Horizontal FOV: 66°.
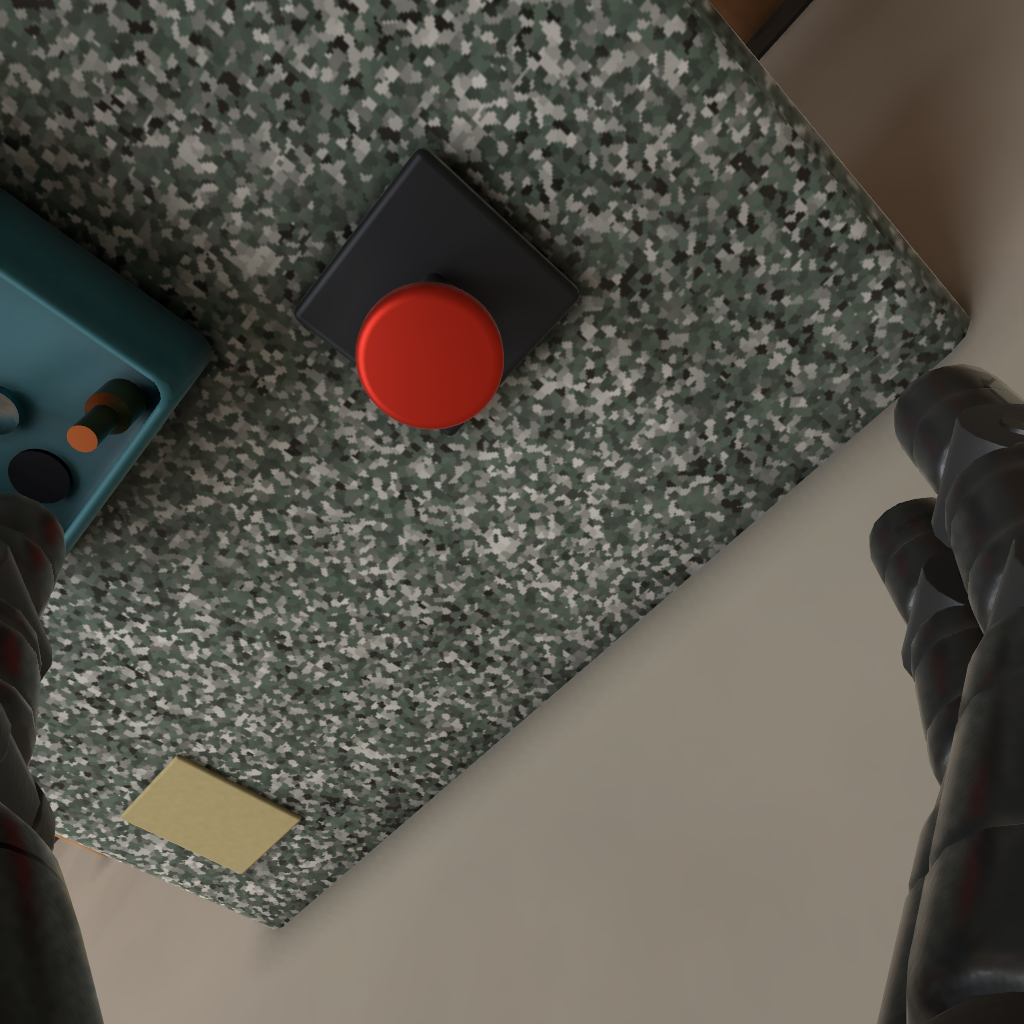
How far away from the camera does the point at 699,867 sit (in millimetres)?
315

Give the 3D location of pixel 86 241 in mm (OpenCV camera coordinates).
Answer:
(-180, -114, 334)

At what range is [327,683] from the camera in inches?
18.04

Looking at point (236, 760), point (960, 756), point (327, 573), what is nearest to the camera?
point (960, 756)

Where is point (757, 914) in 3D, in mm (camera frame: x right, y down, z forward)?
(88, 144, 283)

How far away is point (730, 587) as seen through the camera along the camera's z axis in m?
0.402

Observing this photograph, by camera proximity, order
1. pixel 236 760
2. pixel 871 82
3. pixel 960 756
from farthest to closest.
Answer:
pixel 871 82, pixel 236 760, pixel 960 756

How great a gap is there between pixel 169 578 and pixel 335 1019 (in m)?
0.267

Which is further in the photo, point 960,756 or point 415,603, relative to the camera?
point 415,603

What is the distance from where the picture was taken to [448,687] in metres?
0.464

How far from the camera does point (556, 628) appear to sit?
447 mm

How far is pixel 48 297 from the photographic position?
28.8cm

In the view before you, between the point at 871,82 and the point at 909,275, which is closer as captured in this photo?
the point at 909,275

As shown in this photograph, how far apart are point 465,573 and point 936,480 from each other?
329 mm

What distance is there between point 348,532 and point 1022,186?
0.392 m

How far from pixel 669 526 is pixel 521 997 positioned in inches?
9.10

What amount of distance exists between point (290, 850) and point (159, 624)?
0.195 m

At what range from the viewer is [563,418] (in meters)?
0.384

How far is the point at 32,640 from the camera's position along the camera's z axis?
101mm

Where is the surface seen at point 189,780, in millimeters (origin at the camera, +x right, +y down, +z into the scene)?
(-198, 165, 485)

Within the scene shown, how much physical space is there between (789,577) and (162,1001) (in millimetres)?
630

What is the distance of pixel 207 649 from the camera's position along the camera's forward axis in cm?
44.2
